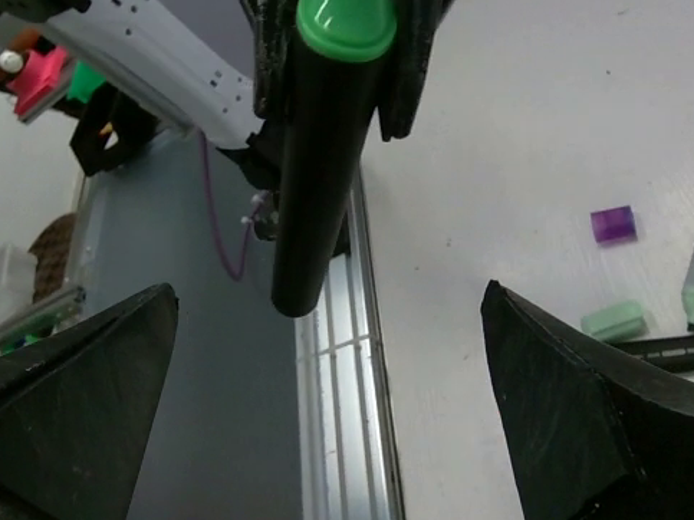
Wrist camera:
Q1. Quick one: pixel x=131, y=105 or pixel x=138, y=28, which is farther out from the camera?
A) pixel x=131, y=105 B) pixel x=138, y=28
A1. A

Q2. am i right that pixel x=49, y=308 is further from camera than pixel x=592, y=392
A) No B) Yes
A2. B

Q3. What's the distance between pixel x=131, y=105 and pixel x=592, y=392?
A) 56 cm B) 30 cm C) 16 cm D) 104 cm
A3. D

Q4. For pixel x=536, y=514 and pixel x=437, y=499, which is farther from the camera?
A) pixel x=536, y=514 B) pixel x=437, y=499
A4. B

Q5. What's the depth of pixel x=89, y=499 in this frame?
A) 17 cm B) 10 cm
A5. B

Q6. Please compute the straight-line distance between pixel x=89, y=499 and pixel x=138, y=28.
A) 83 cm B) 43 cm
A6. B

